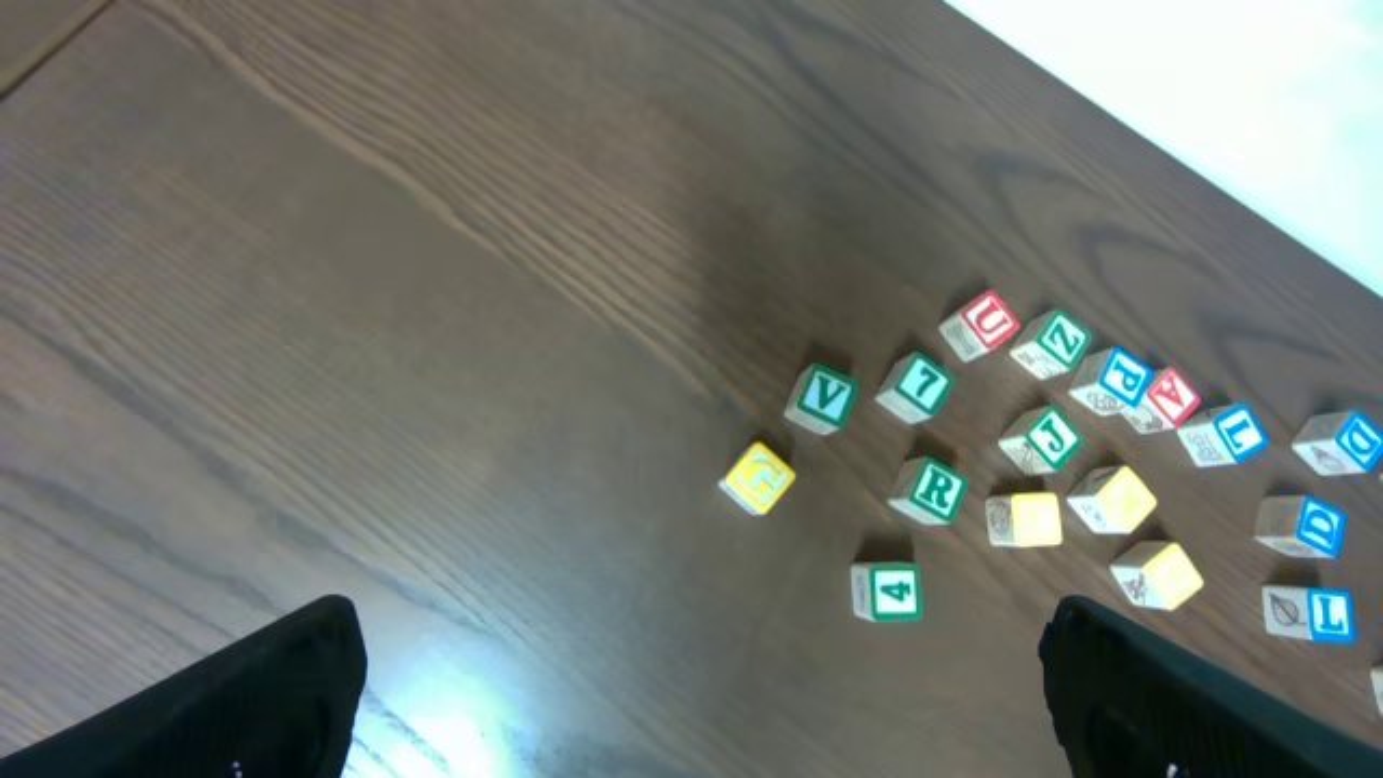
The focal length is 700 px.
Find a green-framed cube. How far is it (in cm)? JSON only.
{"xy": [887, 584], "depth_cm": 39.3}
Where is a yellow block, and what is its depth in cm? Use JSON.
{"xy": [761, 476], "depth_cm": 39.5}
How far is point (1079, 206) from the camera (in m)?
0.492
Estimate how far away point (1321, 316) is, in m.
0.500
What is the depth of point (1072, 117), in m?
0.506
